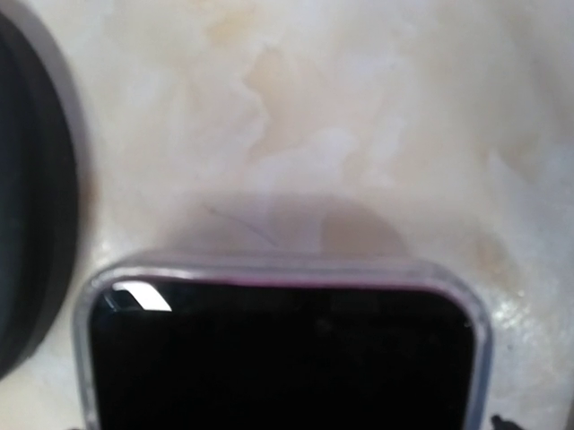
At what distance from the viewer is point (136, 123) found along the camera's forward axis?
0.095 metres

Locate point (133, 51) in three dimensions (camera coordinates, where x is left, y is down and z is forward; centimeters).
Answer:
(3.2, -3.5, 9.3)

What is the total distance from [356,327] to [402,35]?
0.060 metres

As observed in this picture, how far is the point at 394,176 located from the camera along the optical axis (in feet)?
0.312

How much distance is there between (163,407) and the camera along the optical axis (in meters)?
0.082

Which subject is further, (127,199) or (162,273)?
(127,199)

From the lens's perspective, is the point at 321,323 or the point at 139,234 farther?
the point at 139,234

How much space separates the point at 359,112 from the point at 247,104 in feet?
0.076

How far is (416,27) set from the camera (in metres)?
0.091

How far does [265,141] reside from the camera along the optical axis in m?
0.095

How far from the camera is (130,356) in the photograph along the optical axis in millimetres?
79

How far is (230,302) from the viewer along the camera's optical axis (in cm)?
7.7

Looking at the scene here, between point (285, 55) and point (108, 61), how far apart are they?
0.039m

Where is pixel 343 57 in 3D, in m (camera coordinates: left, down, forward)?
(-0.013, -0.033, 0.092)

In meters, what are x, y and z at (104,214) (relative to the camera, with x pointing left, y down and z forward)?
(0.040, 0.000, 0.098)

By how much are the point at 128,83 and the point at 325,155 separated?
0.148 feet

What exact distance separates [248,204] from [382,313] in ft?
0.122

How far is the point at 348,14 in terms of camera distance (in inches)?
3.58

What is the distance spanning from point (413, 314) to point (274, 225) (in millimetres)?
36

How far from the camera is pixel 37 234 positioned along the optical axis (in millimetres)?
85

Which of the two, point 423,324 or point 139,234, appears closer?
point 423,324
